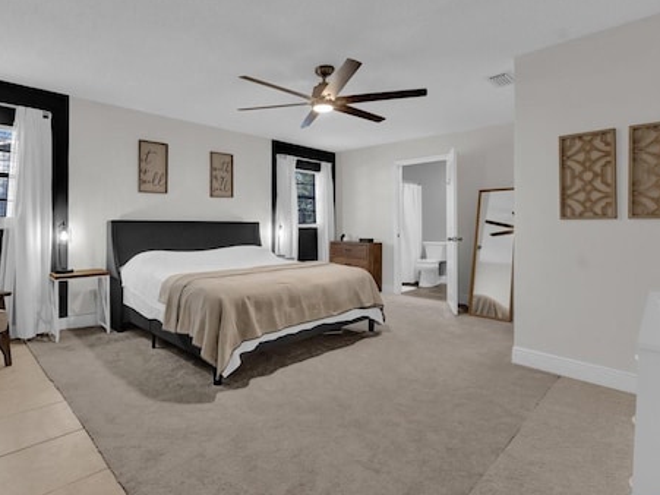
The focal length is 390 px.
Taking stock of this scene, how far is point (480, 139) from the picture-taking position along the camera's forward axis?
19.6 feet

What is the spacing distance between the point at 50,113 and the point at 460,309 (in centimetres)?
574

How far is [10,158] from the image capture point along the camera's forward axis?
139 inches

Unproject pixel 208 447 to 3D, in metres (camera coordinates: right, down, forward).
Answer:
(-0.66, 1.07, 2.04)

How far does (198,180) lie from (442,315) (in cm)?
379

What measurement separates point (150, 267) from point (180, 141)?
2.04 m

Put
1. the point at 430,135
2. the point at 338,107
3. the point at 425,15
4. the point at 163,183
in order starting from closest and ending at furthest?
the point at 425,15 → the point at 338,107 → the point at 163,183 → the point at 430,135

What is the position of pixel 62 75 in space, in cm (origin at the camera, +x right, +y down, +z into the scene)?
(-258, -166, 334)

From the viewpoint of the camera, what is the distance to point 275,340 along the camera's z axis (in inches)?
126

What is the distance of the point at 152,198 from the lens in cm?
472

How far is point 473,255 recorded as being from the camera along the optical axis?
590cm

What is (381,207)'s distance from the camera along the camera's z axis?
276 inches

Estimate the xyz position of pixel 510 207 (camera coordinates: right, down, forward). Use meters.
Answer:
(2.37, -0.56, 5.59)

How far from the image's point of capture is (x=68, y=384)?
105 inches

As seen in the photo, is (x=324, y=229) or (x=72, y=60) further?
(x=324, y=229)

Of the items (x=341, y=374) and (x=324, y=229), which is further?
(x=324, y=229)

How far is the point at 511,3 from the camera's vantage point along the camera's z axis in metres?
2.66

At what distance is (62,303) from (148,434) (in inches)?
107

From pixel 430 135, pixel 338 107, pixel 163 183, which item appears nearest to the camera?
pixel 338 107

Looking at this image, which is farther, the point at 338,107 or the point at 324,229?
the point at 324,229

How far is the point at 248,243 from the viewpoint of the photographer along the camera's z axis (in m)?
5.74

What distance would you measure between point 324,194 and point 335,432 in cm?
531

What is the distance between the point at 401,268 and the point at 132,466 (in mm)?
5633
